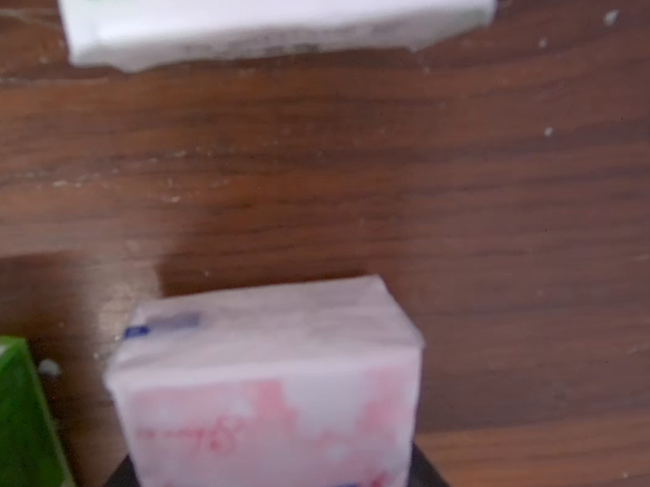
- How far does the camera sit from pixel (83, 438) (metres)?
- Around 0.091 metres.
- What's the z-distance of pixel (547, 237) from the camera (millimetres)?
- Its depth is about 96 millimetres.
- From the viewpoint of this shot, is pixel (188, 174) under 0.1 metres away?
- yes
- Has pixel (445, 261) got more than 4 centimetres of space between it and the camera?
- yes
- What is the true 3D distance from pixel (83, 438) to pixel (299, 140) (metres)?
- About 0.081 metres.
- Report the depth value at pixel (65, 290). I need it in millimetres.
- Maybe 78 millimetres.
